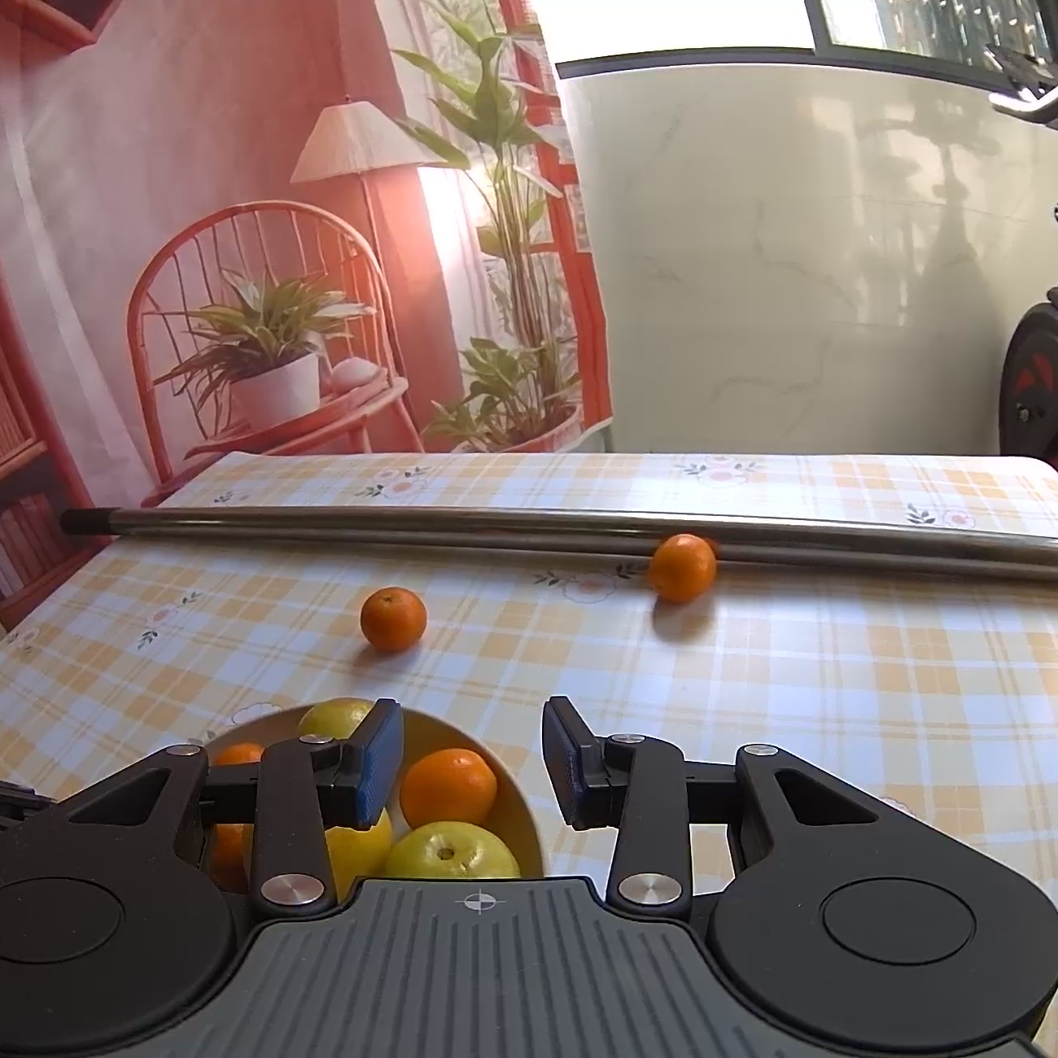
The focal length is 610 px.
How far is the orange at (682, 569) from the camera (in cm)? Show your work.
Physical size ≈ 3.7 cm
Endpoints: (682, 534), (682, 601)
Apparent size = 601 - 534 = 67 px
Distance from the camera = focal length · physical size / apparent size = 610 · 3.7 / 67 = 33.7 cm
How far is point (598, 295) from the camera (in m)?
1.162
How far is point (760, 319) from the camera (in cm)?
117.7
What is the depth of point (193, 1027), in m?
0.036
